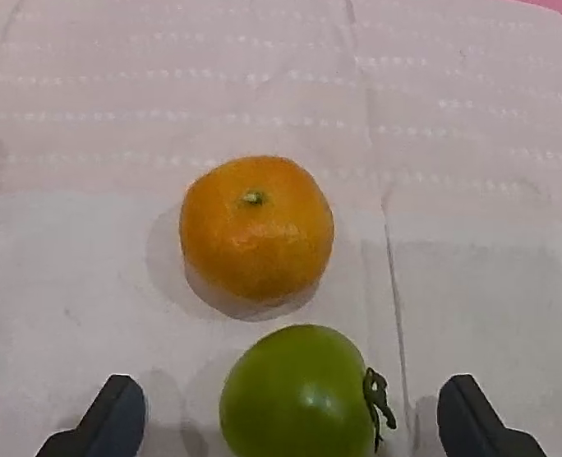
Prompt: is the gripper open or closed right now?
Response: it's open

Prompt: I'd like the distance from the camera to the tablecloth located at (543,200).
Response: The tablecloth located at (543,200) sits about 6.7 in away.

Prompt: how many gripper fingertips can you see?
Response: two

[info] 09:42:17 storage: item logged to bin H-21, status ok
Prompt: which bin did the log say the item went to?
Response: bin H-21

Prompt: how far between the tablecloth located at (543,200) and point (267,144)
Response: Roughly 4.1 in in a straight line.

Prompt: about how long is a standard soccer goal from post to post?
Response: about 7.3 meters

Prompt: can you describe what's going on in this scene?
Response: an orange citrus fruit and a green tomato with its stem still on are sitting on a pale cloth with rows of small white dashes. two dark gripper fingertips poke in at the bottom, one on each side of the tomato.

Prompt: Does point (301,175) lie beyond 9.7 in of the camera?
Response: No

